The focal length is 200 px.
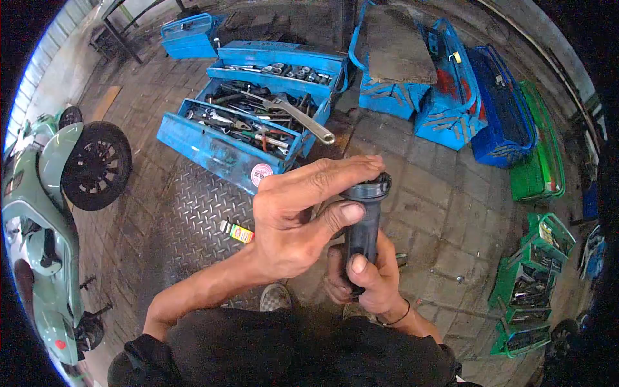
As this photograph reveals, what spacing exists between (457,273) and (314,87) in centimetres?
79.8

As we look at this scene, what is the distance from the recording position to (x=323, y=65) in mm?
575

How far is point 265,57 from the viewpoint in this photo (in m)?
0.623

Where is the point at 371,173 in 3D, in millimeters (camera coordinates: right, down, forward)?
(47, -14, 143)

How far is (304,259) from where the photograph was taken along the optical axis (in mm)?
150

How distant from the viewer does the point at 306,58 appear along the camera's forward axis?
587mm

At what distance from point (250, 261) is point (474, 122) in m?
0.678

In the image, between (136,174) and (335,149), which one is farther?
(136,174)

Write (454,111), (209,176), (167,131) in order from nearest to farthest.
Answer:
(454,111) < (167,131) < (209,176)

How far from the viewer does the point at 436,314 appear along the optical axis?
0.475m

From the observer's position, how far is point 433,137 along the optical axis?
1.954 feet

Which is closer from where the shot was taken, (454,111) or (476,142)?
(454,111)

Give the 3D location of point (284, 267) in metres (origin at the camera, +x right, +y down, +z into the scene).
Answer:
(-0.020, 0.064, 0.161)

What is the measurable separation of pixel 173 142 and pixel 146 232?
431 mm

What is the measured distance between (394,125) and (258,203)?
0.680 metres

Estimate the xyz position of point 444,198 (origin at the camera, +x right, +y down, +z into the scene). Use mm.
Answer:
(481, 25, 584)

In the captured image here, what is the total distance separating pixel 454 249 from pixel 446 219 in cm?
11.4

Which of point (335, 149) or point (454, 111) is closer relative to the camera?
point (454, 111)

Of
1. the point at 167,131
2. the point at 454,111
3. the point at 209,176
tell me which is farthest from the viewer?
the point at 209,176

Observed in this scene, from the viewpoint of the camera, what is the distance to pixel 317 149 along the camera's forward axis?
66.7 cm

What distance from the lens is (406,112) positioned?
60.7 cm

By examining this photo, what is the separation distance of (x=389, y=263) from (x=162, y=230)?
0.813 metres

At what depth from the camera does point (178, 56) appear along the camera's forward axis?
0.947m
